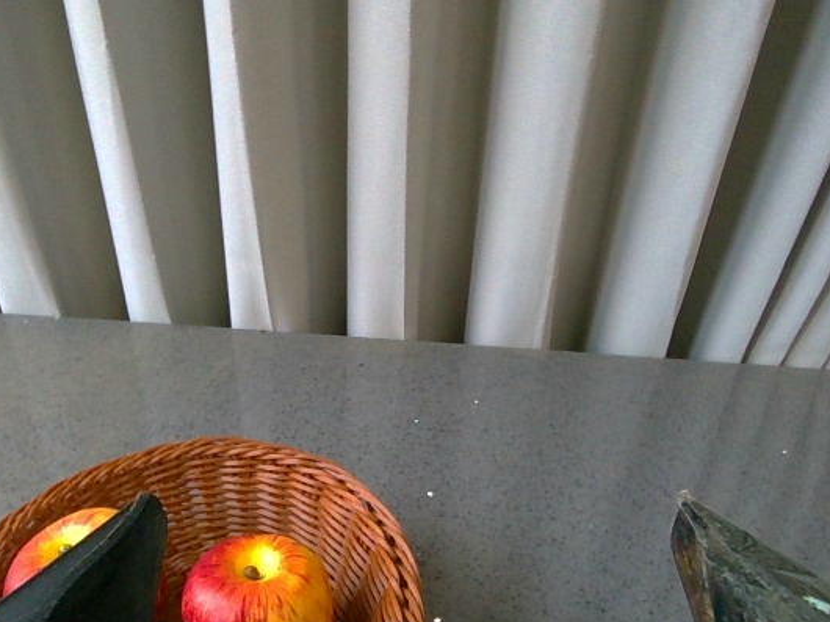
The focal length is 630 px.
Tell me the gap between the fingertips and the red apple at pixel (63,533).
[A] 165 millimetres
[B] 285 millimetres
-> [B] 285 millimetres
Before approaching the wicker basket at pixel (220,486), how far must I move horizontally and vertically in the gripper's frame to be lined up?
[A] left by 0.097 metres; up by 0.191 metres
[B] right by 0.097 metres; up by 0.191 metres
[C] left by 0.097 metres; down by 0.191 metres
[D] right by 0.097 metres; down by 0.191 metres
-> [C] left by 0.097 metres; down by 0.191 metres
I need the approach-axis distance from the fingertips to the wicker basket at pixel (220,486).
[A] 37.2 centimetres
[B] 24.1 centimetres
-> [B] 24.1 centimetres
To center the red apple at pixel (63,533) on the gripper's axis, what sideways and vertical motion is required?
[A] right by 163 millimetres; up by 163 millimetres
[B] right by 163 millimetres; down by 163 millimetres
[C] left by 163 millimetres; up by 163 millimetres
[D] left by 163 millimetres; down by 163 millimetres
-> [D] left by 163 millimetres; down by 163 millimetres
